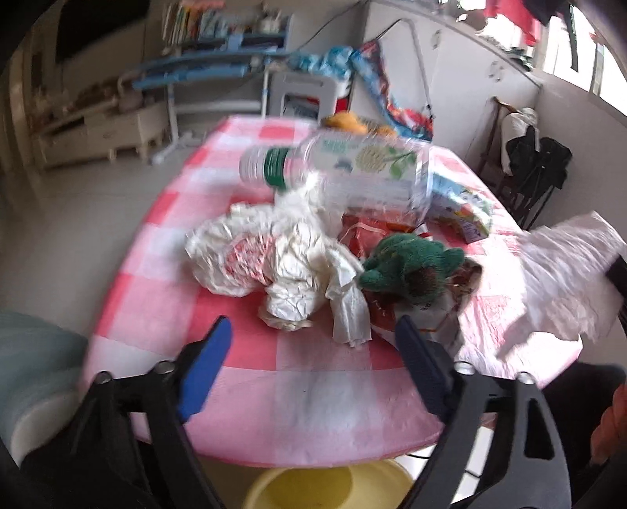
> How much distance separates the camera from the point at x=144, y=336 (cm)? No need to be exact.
12
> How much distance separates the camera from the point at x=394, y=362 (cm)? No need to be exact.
13
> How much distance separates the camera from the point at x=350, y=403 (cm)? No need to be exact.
11
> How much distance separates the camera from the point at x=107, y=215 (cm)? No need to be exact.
79
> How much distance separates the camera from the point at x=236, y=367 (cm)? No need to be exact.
12
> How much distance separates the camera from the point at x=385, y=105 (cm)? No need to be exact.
103
